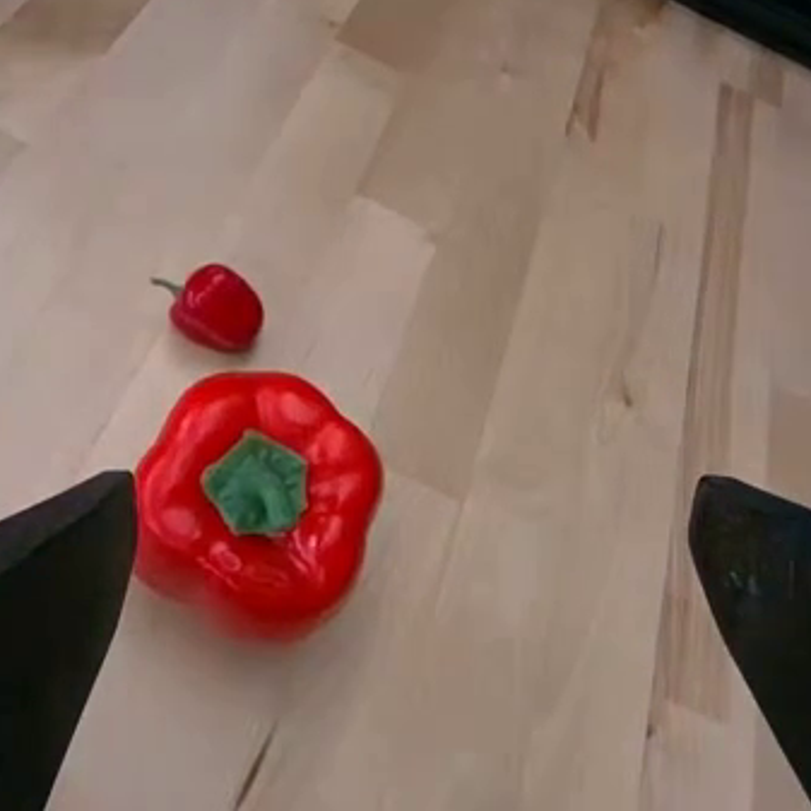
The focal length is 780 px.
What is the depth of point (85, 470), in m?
0.283
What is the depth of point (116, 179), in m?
0.346
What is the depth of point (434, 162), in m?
0.405
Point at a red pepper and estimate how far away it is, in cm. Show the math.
Pixel: (258, 470)
Edge pixels: (200, 605), (319, 391)
Span in pixels = √((319 − 200)² + (605 − 391)²) = 245 px
Actual span ≈ 7.0 cm
Distance = focal length × actual span / span in pixels = 780 × 7.0 / 245 = 22.3 cm
